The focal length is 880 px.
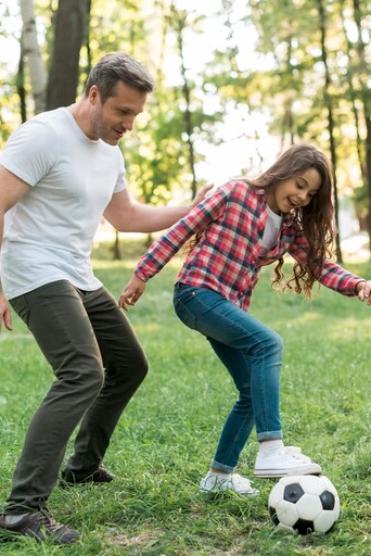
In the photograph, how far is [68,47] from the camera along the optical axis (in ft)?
45.7

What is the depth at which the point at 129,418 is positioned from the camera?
672 centimetres

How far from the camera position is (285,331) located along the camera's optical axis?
41.6 ft

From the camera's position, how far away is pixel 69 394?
4.17 m

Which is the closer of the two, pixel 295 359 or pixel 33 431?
pixel 33 431

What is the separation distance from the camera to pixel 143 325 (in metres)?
14.9

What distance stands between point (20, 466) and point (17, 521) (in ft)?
0.82

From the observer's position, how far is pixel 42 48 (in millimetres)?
24703

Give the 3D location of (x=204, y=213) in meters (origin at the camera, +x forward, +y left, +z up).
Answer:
(4.62, -0.10, 0.34)

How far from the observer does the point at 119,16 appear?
2948 centimetres

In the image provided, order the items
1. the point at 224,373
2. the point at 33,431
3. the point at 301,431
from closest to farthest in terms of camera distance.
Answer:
the point at 33,431 < the point at 301,431 < the point at 224,373

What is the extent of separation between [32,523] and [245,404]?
136 centimetres

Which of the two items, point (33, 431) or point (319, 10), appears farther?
point (319, 10)

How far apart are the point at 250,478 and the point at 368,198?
73.0ft

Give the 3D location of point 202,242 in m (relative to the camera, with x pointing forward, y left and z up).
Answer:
(4.68, -0.09, 0.19)

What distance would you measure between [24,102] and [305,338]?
48.0 ft

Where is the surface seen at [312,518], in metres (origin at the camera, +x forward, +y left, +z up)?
(4.04, -0.59, -1.10)

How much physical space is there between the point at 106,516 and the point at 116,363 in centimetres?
89

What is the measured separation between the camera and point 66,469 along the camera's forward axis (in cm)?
514

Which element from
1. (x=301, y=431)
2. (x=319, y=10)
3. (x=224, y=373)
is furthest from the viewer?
(x=319, y=10)

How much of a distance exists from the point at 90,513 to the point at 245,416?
0.98 meters

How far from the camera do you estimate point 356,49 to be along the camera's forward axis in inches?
965

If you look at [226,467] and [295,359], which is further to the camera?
[295,359]
